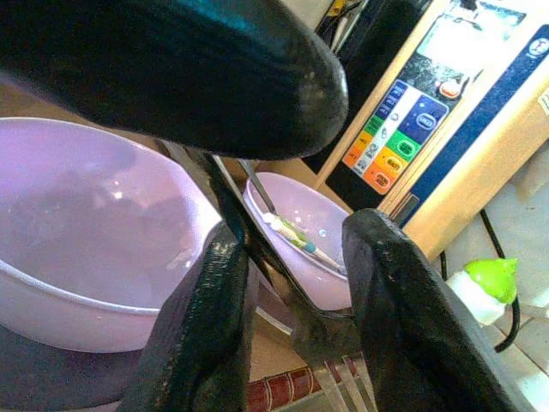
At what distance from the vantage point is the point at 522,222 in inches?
15.54

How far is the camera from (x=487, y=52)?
0.958 ft

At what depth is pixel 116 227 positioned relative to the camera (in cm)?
21.4

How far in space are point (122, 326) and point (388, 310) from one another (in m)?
0.109

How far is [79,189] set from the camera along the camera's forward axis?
8.16 inches

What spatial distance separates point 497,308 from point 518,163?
0.140 meters

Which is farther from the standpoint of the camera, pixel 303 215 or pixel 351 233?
pixel 303 215

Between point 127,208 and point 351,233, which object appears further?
point 127,208

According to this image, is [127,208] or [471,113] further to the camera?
[471,113]

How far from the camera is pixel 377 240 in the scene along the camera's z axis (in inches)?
3.01

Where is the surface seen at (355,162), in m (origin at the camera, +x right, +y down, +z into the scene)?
(0.086, -0.041, 0.368)

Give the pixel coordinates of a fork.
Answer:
[339, 378]

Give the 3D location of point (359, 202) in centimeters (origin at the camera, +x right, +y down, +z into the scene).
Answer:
(8.8, 0.1, 35.9)

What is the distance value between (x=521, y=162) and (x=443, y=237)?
103mm

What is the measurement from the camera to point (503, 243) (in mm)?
405

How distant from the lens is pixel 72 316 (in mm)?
126

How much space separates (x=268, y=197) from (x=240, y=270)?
0.228m

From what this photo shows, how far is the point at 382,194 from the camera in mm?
342
